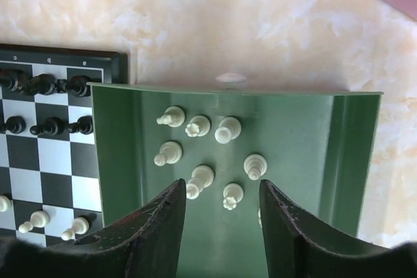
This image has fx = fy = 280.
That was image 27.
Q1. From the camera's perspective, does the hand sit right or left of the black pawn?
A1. right

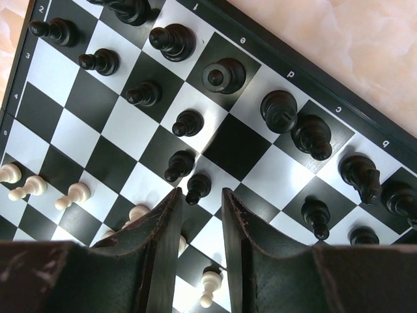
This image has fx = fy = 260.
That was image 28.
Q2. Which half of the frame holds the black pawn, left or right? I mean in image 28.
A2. left

